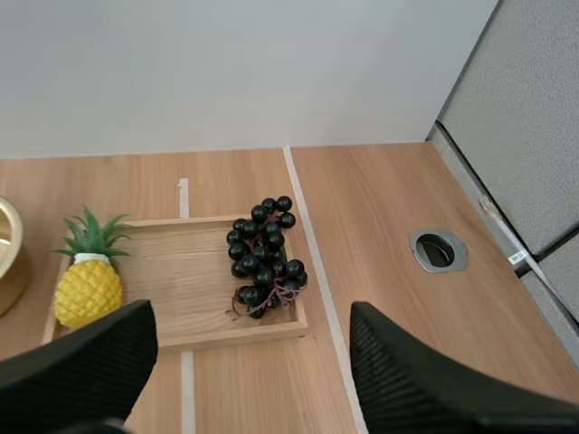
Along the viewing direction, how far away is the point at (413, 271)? roughly 462 mm
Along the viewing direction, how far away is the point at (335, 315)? roughly 412 mm
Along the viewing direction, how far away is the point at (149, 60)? roughly 428 mm
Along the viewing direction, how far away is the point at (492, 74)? roughly 483 mm
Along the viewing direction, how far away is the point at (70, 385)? roughly 74 mm
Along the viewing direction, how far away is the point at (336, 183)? roughly 543 mm
